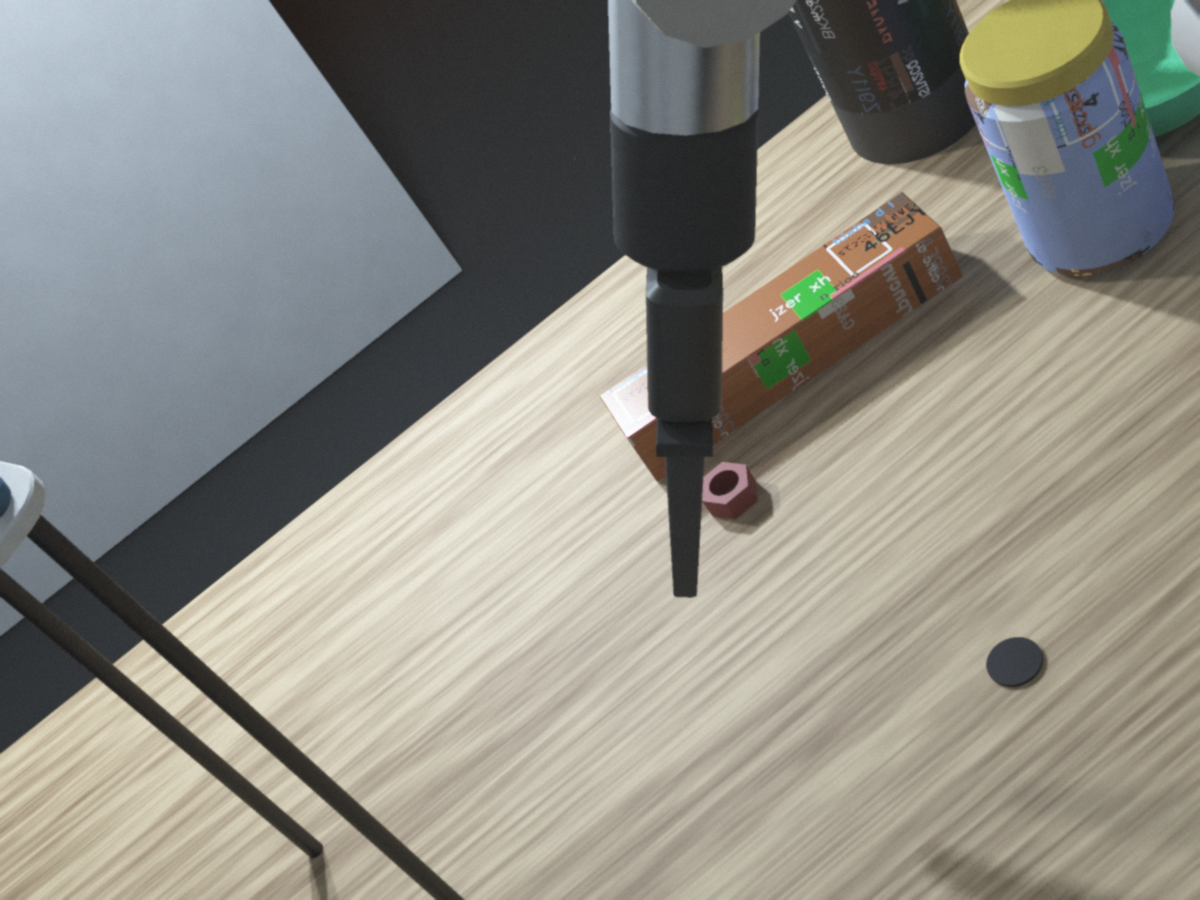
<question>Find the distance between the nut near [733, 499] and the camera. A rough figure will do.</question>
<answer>87 cm</answer>
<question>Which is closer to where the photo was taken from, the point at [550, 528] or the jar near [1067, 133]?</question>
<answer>the jar near [1067, 133]</answer>
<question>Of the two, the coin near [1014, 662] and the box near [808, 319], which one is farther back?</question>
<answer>the box</answer>
